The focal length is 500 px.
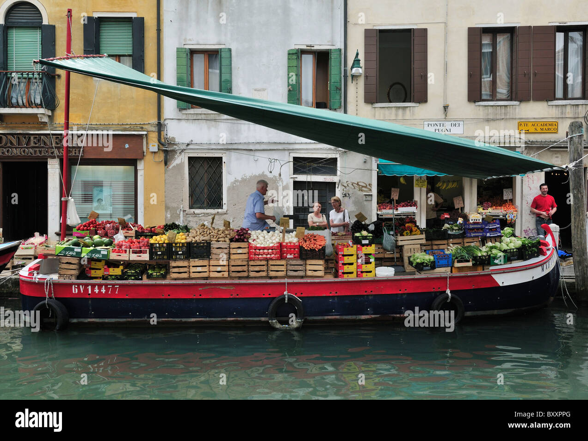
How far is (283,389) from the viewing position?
6.25 m

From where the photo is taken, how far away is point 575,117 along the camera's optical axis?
13940mm

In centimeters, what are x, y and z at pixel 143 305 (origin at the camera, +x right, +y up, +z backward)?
(-254, -143, -839)

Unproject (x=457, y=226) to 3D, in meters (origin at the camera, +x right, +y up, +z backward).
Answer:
(3.16, -0.12, -9.63)

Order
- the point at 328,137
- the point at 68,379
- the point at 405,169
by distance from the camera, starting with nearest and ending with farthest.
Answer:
the point at 68,379, the point at 328,137, the point at 405,169

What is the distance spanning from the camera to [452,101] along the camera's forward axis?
14.2m

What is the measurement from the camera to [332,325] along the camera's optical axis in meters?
8.68

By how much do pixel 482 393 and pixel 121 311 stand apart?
5.74m

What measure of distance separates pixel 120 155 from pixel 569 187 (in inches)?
533

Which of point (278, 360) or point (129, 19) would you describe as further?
point (129, 19)

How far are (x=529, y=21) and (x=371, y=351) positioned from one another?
11411 mm

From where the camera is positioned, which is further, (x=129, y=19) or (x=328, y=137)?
(x=129, y=19)

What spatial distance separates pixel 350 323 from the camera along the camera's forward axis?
28.4ft

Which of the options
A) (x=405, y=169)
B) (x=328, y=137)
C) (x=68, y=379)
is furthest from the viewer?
(x=405, y=169)

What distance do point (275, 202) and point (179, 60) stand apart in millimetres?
4813

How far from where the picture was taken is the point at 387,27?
14.3 meters

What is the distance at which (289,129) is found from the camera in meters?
8.08

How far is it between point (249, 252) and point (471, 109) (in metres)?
8.93

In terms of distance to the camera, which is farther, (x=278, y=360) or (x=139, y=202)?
(x=139, y=202)

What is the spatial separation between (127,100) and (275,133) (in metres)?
4.27

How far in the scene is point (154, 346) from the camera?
7772 mm

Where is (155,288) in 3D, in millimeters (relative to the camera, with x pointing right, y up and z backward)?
(-2326, -1136, -8354)

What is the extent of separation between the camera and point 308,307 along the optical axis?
27.7 ft
